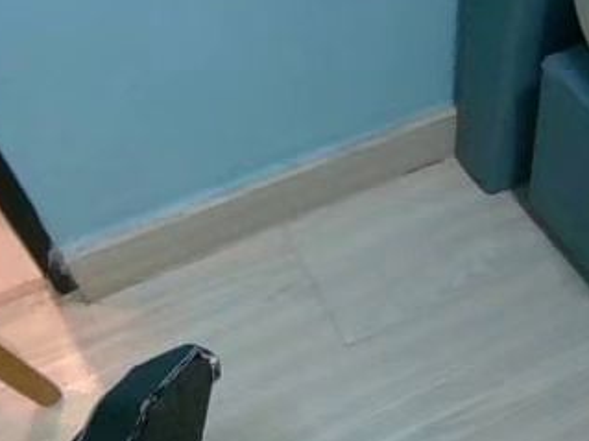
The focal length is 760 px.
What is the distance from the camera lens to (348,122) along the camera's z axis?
2.670 ft

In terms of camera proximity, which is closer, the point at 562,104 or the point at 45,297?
the point at 562,104

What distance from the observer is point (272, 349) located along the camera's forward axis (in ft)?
2.704

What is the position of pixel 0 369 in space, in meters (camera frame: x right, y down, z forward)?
(-0.272, 0.141, 0.738)

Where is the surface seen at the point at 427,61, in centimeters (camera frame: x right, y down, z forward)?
(14.0, -16.6, 79.4)

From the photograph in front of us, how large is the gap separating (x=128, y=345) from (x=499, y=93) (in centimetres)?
48.9

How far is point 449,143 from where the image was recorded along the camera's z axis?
911 millimetres

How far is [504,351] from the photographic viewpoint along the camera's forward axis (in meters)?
0.778

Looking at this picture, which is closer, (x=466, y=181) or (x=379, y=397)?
(x=379, y=397)

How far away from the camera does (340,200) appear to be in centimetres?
90.7

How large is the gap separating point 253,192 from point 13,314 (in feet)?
1.052

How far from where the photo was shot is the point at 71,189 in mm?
754

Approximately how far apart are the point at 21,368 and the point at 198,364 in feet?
2.328

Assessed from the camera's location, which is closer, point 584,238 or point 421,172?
point 584,238

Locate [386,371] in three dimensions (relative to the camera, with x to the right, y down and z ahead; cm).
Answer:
(9.7, 15.9, 78.1)

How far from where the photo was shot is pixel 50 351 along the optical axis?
86.5 cm

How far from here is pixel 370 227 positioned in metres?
0.932

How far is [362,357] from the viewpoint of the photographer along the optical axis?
2.620ft

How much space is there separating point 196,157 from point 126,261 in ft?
0.479

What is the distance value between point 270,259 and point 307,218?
0.075 m

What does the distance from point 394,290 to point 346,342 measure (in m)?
0.088
